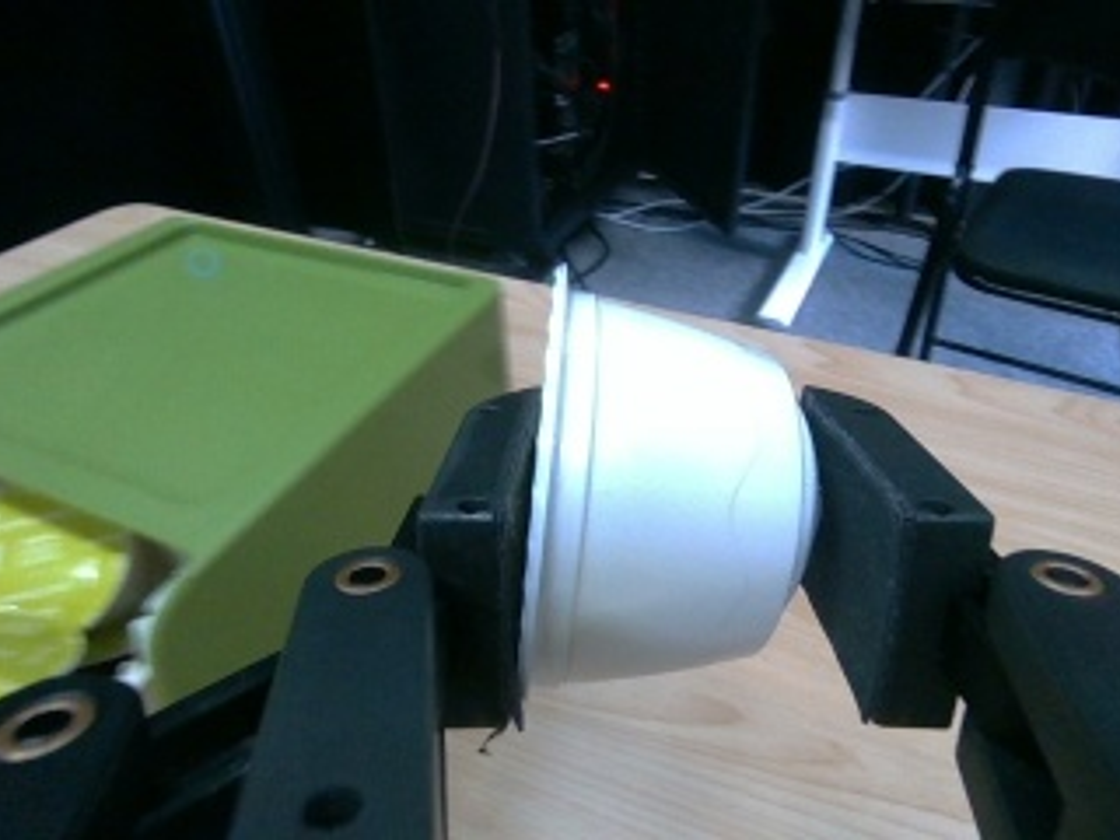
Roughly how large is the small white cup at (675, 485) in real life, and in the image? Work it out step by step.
Real size ≈ 4.1 cm
Edges: (658, 671), (690, 326)
Size in the image = √((690 − 658)² + (671 − 326)²) = 346 px
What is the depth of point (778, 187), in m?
2.187
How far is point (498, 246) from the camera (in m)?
1.682
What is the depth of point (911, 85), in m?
1.841
